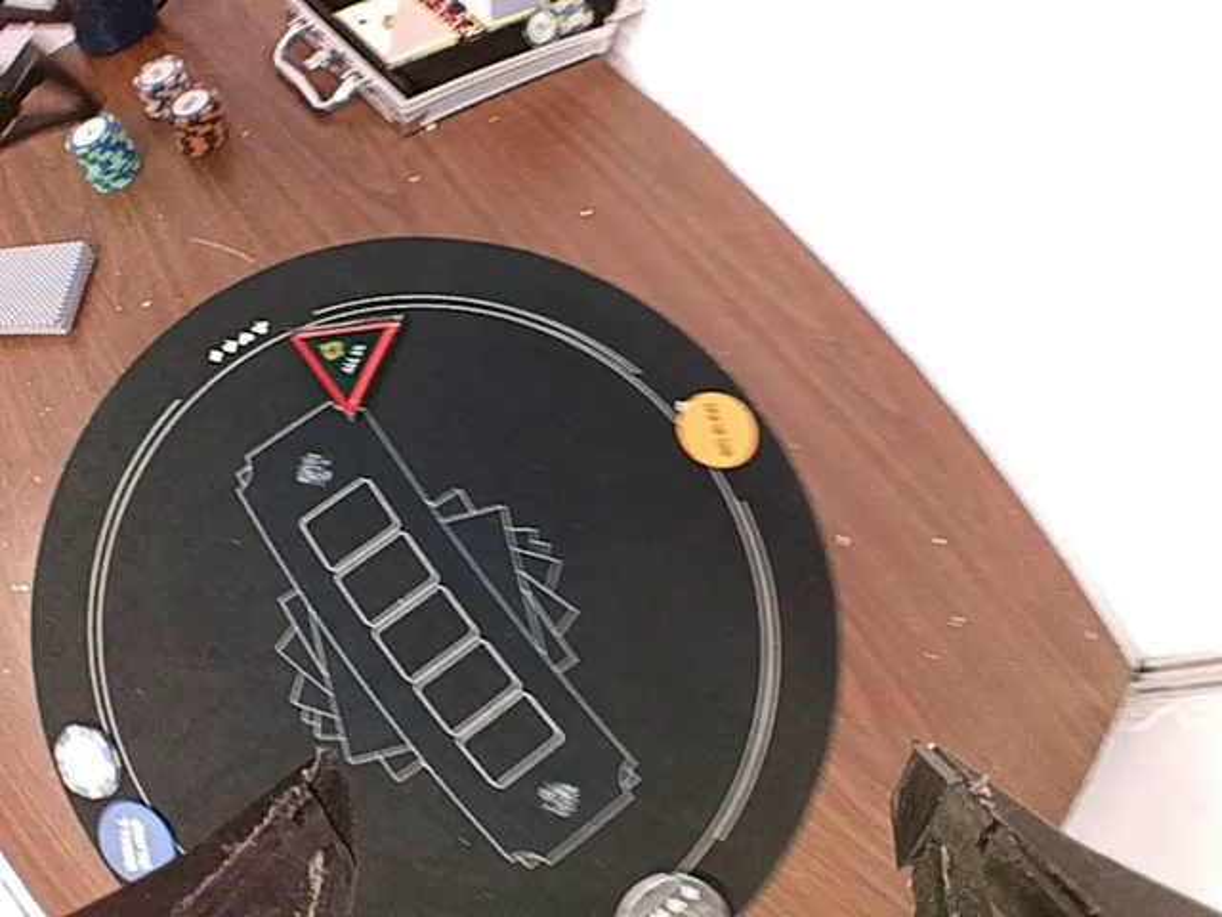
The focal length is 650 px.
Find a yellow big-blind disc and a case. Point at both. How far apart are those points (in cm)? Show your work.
Yellow big-blind disc: at (715, 425), depth ~ 39.7 cm
Case: at (413, 94), depth ~ 39.3 cm
Difference across the image ~ 31.1 cm
Depth difference = 39.7 - 39.3 = 0.4 cm
Straight-line distance = sqrt(difference across the image**2 + depth difference**2) = sqrt(31.1**2 + 0.4**2) = 31.1 cm
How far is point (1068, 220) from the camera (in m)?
0.327
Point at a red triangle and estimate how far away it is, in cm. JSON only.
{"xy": [346, 381], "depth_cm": 34.7}
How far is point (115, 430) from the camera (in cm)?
30.2
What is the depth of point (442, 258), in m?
0.389
